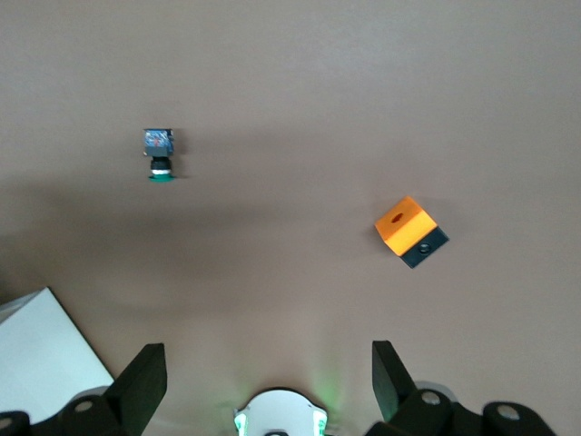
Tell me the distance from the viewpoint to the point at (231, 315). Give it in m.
I'd estimate 0.650 metres.
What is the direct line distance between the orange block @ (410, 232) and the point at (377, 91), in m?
The distance is about 0.211 metres.
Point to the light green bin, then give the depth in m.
I can't spot any light green bin.
